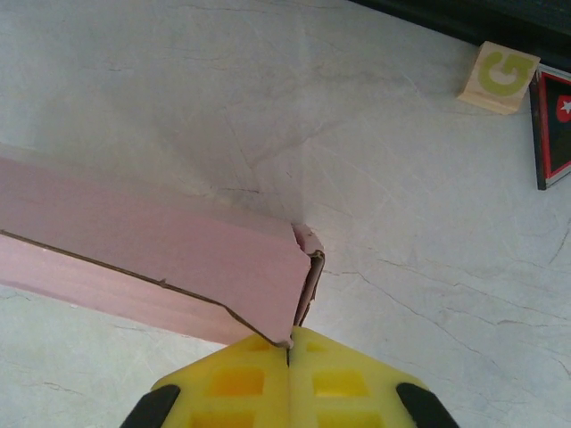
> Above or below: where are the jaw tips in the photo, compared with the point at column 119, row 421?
The jaw tips appear above the point at column 119, row 421 in the photo.
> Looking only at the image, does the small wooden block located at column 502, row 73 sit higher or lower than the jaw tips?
The small wooden block located at column 502, row 73 is higher in the image.
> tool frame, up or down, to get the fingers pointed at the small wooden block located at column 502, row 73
For pointing at the small wooden block located at column 502, row 73, the required vertical shift in the tool frame is up.
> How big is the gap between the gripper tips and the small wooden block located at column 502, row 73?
Around 187 mm to the small wooden block located at column 502, row 73.
